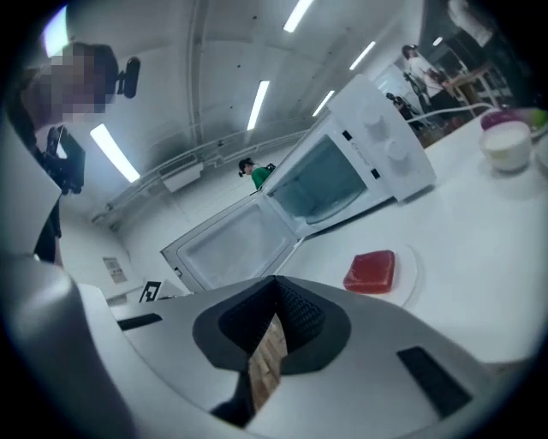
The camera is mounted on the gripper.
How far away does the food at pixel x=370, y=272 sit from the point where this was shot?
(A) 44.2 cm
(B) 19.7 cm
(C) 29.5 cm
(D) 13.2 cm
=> D
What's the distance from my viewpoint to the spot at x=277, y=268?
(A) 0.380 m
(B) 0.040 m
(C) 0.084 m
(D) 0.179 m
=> A
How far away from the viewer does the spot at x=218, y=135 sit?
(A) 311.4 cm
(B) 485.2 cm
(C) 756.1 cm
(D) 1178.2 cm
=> A
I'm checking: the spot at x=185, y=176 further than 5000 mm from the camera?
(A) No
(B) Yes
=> A
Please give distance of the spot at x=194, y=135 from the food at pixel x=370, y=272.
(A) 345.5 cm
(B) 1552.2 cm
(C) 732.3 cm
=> A
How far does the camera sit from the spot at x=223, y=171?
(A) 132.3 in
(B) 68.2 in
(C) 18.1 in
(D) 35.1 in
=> A
